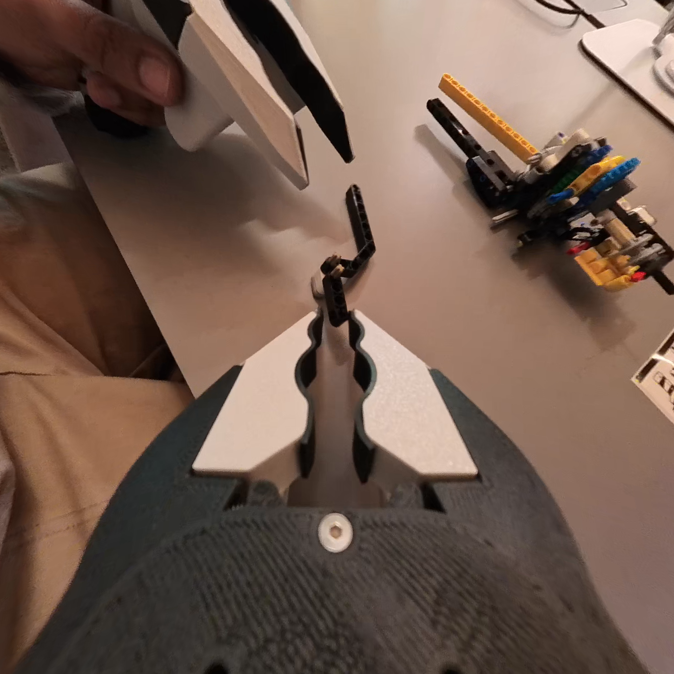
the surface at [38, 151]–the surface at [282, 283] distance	67.7 cm
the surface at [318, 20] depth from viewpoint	26.4 cm
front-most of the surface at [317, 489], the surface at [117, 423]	The surface at [317, 489]
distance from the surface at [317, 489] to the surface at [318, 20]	39.0 cm
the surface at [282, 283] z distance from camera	17.1 cm
